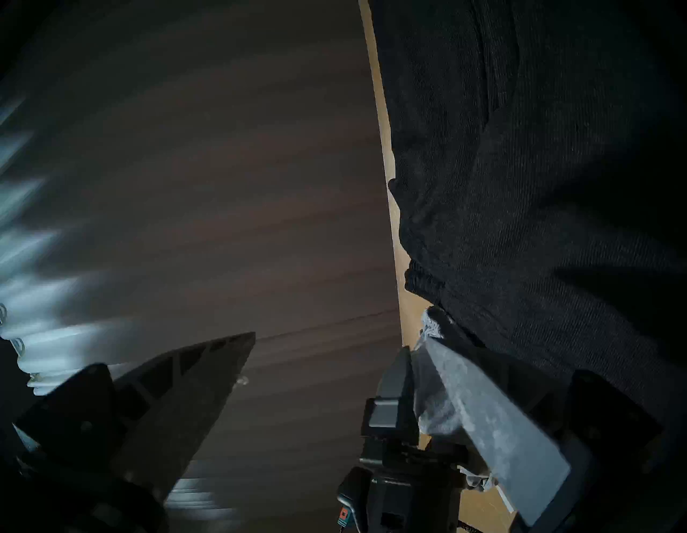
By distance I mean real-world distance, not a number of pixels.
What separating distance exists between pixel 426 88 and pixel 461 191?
0.108 meters

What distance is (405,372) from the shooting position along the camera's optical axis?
220 mm

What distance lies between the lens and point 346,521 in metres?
0.206

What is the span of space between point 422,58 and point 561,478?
30.0 centimetres

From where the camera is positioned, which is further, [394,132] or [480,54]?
[394,132]

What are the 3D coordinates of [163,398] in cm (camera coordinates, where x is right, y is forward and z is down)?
(-4.7, 6.3, 3.6)

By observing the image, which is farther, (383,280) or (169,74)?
(383,280)

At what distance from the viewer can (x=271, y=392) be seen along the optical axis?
1224 millimetres

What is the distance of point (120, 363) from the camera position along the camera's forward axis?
3.507 feet

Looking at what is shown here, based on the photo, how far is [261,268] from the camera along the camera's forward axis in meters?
1.009

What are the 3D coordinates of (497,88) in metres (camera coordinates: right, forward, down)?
(0.092, 0.133, -0.103)

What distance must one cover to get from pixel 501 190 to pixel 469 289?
0.268 ft

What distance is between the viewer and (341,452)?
145.6 cm

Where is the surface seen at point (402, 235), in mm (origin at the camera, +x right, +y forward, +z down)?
(85, 349, -40)

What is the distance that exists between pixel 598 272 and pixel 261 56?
3.224 ft

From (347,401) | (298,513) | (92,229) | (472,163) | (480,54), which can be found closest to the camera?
(480,54)

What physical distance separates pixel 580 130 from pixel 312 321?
1.100 metres

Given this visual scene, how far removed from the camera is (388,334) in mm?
1210

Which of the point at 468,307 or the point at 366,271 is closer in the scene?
the point at 468,307

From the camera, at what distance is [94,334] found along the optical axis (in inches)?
39.40

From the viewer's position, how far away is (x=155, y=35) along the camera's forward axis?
64.0 centimetres

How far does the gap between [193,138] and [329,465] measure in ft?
6.048

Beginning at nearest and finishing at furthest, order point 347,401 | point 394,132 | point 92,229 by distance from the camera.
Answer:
1. point 394,132
2. point 92,229
3. point 347,401
